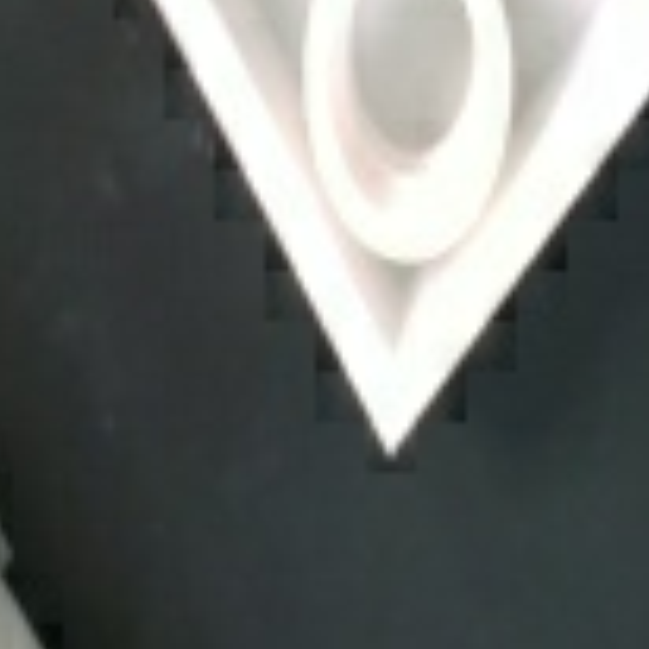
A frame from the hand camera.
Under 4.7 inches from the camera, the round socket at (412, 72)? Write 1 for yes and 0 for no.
0
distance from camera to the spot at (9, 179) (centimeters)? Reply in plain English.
From the viewpoint of this photo, the spot at (9, 179) is 20 centimeters away.
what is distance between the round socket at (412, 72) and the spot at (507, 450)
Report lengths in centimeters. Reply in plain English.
The round socket at (412, 72) and the spot at (507, 450) are 5 centimeters apart.
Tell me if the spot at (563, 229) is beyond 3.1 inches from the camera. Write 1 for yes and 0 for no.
1
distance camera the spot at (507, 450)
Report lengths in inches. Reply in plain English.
The depth of the spot at (507, 450) is 8 inches.
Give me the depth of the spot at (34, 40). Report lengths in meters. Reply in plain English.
The spot at (34, 40) lies at roughly 0.20 meters from the camera.
